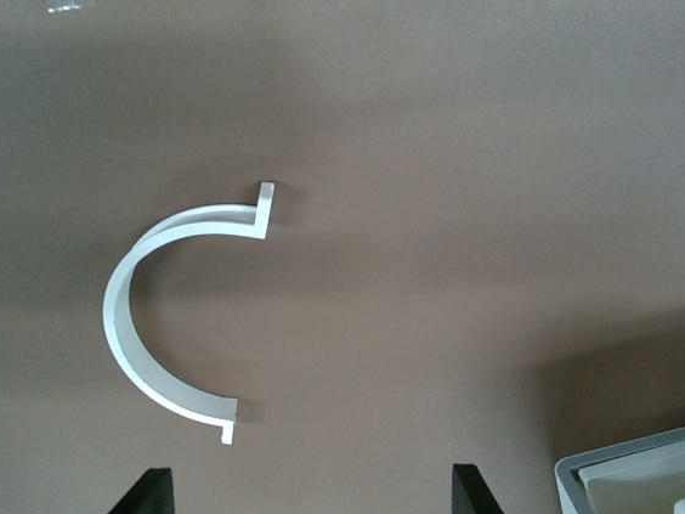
From the wrist cam's point of view, where is the white curved clip @ (122,318) relative to the gripper's aim, horizontally and vertically? Roughly is fine.
13 centimetres left; 4 centimetres up

In gripper-forward terms, how far away is the white curved clip @ (122,318) from the tips? Roughly is fine.
about 14 centimetres

